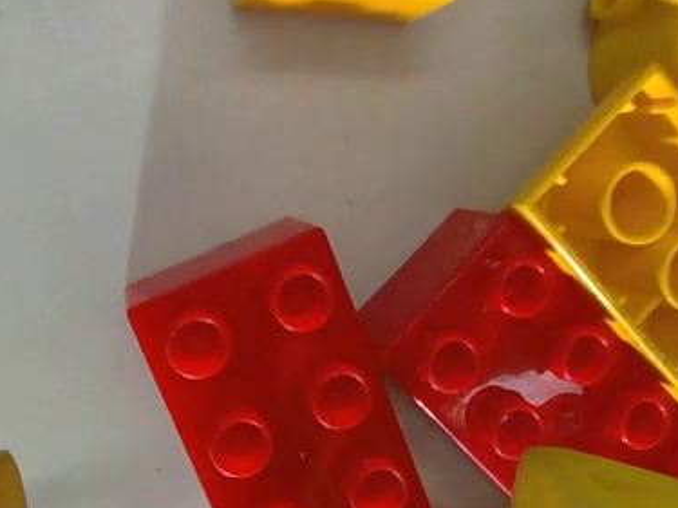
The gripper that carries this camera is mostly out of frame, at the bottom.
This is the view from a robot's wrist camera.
1. How far ahead of the fingertips, along the gripper's axis, is the red brick located at (291, 440) (millimeters)?
Approx. 10 mm.
